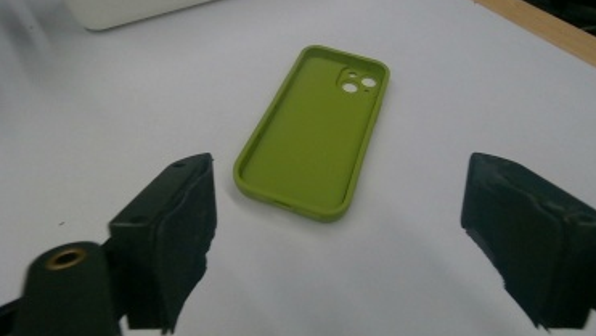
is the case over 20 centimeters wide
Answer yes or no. no
